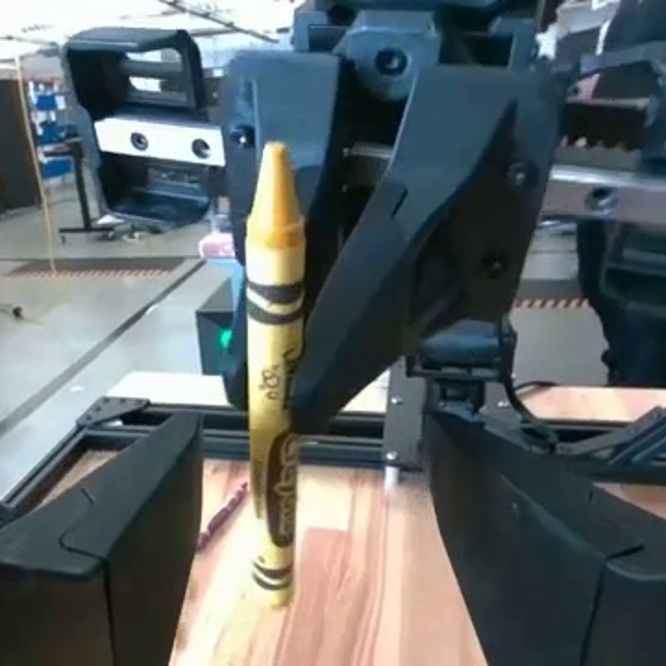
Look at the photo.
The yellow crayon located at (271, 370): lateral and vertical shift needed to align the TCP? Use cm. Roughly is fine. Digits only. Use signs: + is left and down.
(1, -2)

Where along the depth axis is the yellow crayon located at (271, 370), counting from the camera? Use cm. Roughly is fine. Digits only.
9

